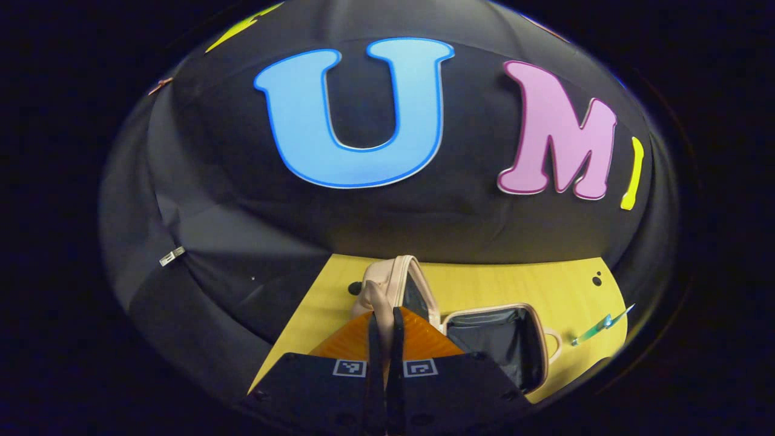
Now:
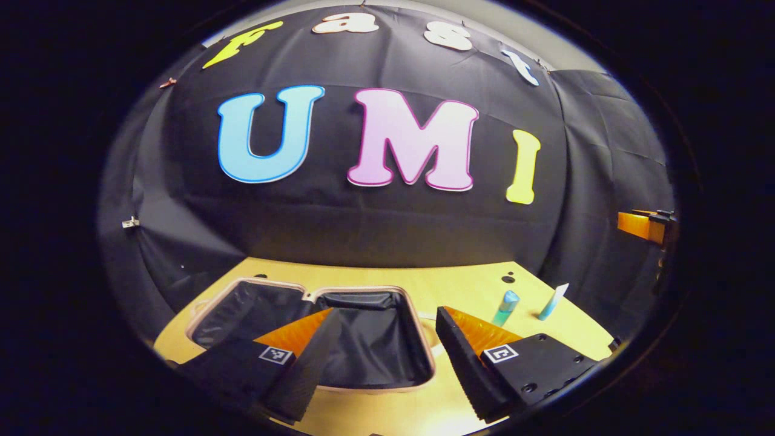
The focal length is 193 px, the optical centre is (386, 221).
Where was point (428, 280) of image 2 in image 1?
[537, 281]
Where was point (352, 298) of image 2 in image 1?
[481, 319]
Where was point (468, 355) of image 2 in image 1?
on the gripper
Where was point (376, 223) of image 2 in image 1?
[511, 225]
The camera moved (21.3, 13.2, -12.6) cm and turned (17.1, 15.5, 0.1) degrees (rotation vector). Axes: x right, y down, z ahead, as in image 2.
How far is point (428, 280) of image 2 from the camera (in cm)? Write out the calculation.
In image 1: (537, 281)
Lens distortion: too large to triangulate
Depth by eye ≈ 61.6 cm
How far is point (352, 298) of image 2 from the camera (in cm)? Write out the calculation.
In image 1: (481, 319)
Lens distortion: too large to triangulate
Depth by eye ≈ 43.0 cm
